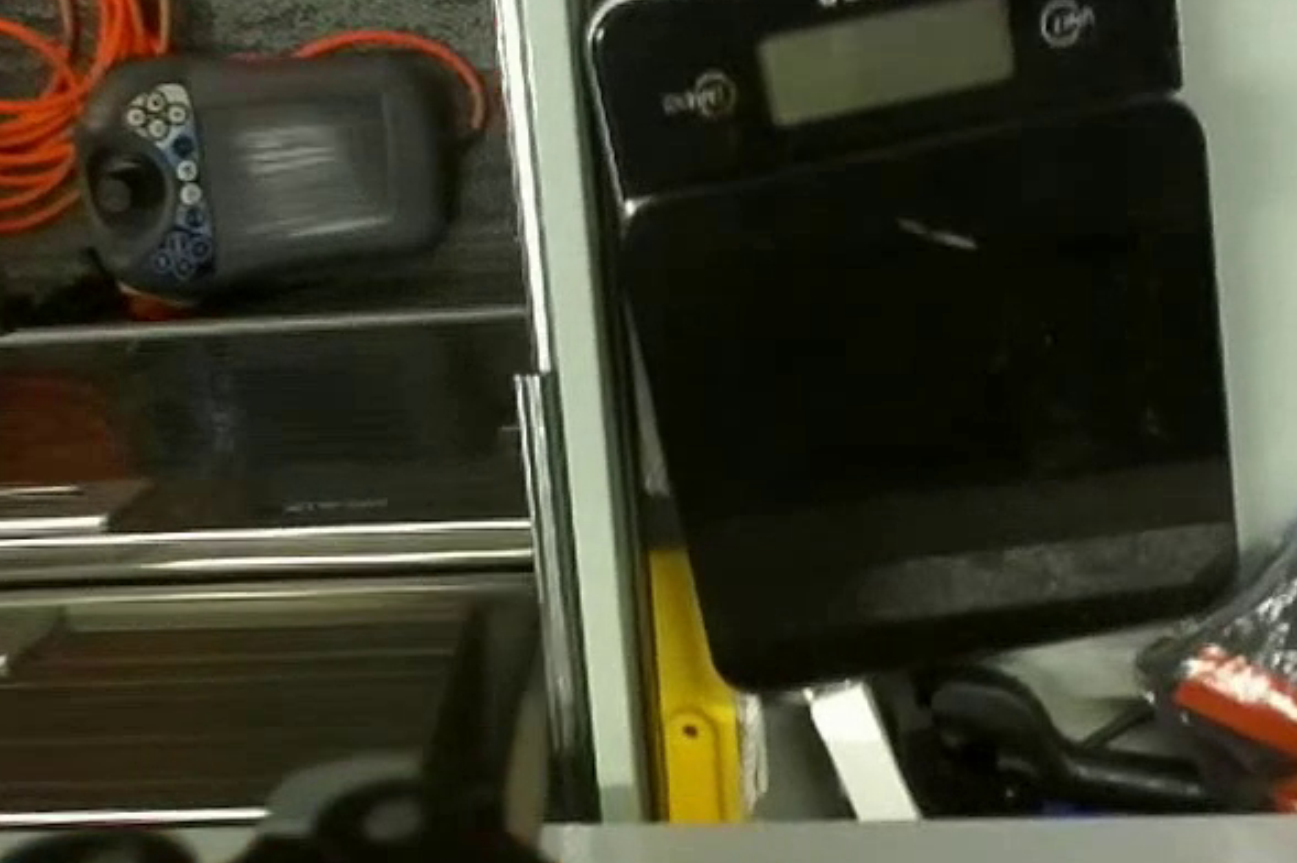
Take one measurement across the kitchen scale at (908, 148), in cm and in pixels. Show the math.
True size ≈ 15.0 cm
Opposite edges: (638, 353), (1212, 237)
Apparent size = √((1212 - 638)² + (353 - 237)²) = 586 px
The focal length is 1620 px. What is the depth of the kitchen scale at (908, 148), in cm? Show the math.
Distance = focal length × true size / apparent size = 1620 × 15.0 / 586 = 41.5 cm
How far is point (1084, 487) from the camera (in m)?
0.439
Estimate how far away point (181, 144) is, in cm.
120.4
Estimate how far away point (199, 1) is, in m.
1.253
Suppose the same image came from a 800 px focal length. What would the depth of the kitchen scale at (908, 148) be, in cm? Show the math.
Distance = focal length × true size / apparent size = 800 × 15.0 / 586 = 20.5 cm
